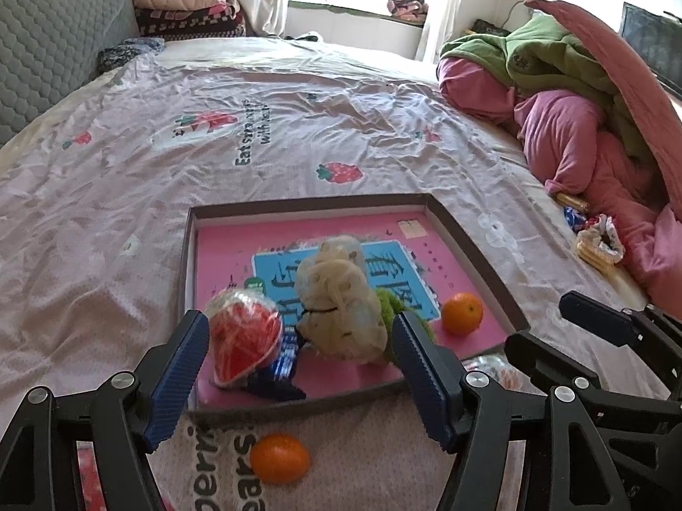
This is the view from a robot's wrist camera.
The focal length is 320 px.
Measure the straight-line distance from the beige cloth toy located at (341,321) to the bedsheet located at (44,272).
30.7 centimeters
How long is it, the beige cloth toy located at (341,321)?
8.7 centimeters
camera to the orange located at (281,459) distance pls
16.1 centimeters
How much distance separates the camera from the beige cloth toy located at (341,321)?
21.3 centimeters
